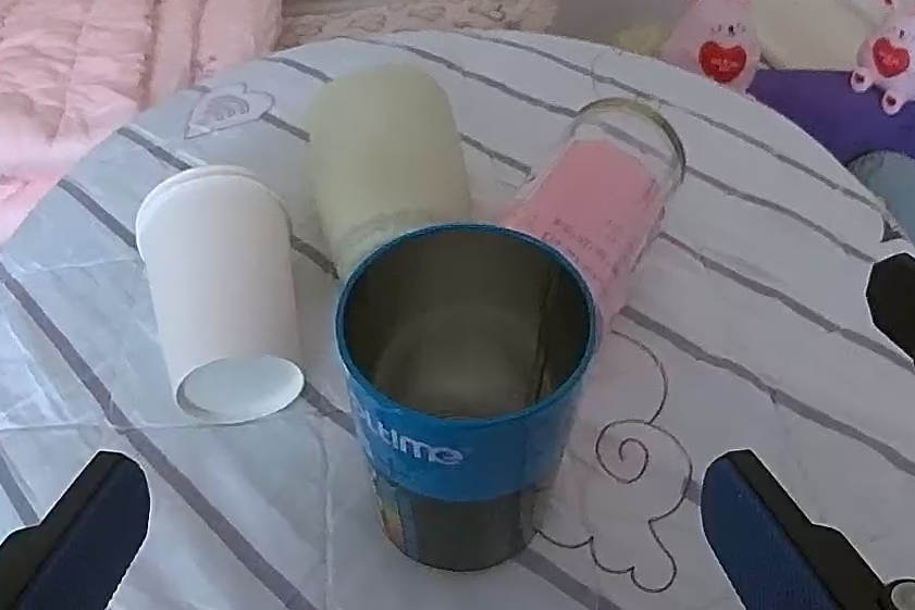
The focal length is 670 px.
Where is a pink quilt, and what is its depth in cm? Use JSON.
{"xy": [2, 71], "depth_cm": 87.3}
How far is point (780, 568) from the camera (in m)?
0.077
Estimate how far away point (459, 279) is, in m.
0.195
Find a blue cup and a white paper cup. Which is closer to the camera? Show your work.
Blue cup: at (468, 331), depth: about 21.1 cm
White paper cup: at (214, 233), depth: about 26.4 cm
Compare the depths: 21.1 < 26.4
Closer: blue cup
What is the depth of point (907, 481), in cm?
22.2
